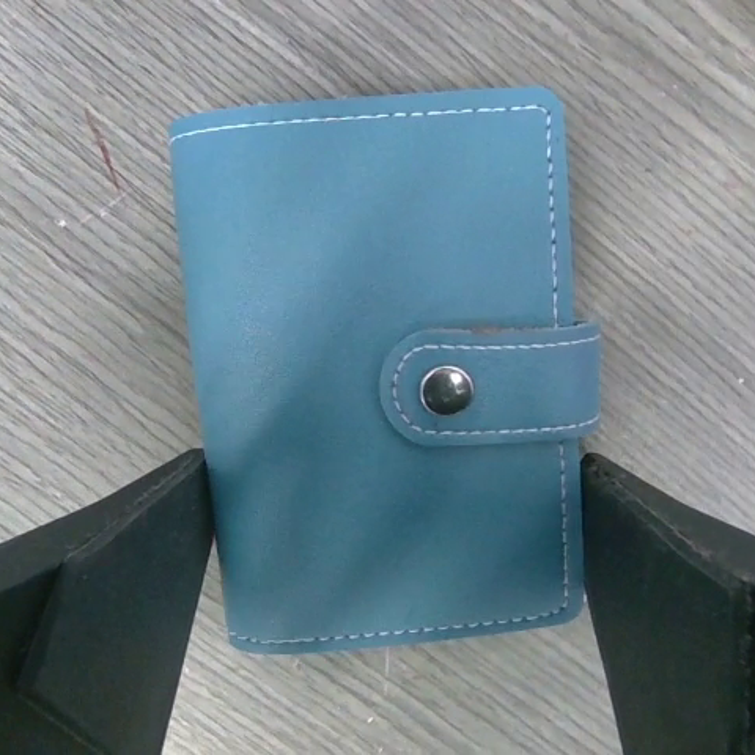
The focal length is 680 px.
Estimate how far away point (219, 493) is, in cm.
12.6
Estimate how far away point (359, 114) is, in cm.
11.6
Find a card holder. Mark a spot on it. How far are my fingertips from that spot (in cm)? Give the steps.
Where the fingertips would meet: at (390, 468), depth ≈ 14.9 cm
Card holder: at (395, 357), depth ≈ 11.8 cm
Forward = object depth − fingertip depth = 11.8 − 14.9 = -3.1 cm
Right of the fingertips ≈ 0.2 cm
Down from the fingertips ≈ -2.3 cm
Total distance = √(forward² + right² + down²) = √((-3.1)² + 0.2² + (-2.3)²) = 3.9 cm
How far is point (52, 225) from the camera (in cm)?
14.4
